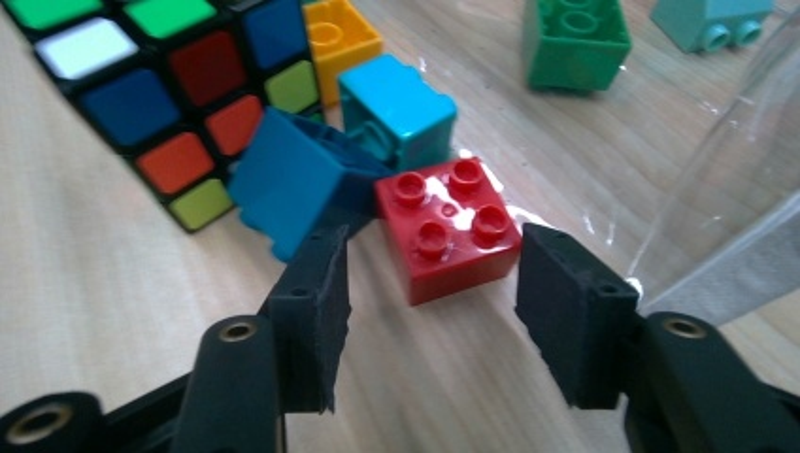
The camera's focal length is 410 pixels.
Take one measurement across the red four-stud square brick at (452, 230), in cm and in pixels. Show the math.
Real size: about 3.5 cm
Endpoints: (432, 167), (470, 285)
Size in the image = sqrt((470 - 432)^2 + (285 - 167)^2) = 124 px
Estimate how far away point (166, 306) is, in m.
0.114
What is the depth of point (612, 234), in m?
0.129
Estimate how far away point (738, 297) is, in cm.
7.7
